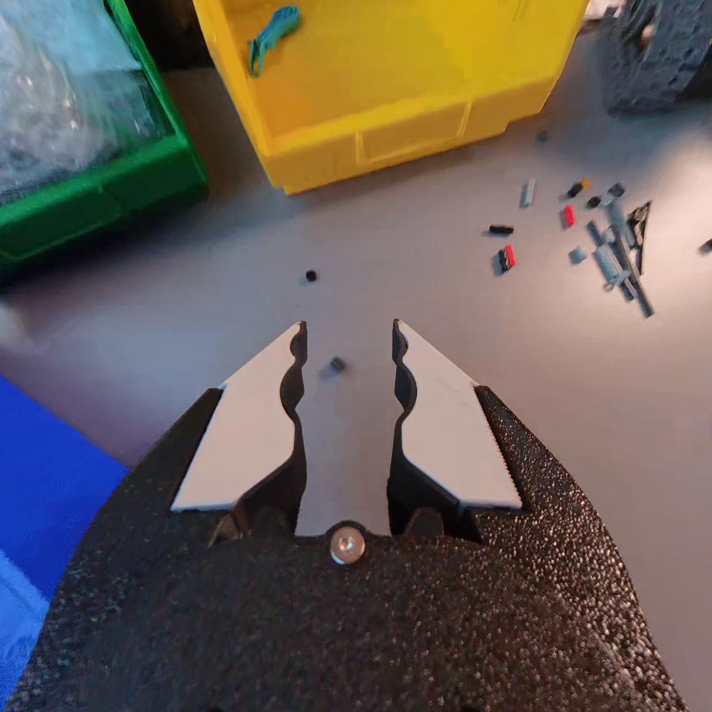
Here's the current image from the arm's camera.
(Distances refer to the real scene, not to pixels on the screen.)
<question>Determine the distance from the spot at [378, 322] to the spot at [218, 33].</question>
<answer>About 19.2 cm.</answer>
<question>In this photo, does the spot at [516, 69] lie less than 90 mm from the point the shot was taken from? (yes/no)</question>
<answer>No.</answer>
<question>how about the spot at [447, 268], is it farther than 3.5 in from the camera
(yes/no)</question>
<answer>Yes.</answer>
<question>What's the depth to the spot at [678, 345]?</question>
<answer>The depth is 18.6 cm.</answer>
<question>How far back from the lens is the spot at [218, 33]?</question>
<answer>Maybe 17.3 cm.</answer>
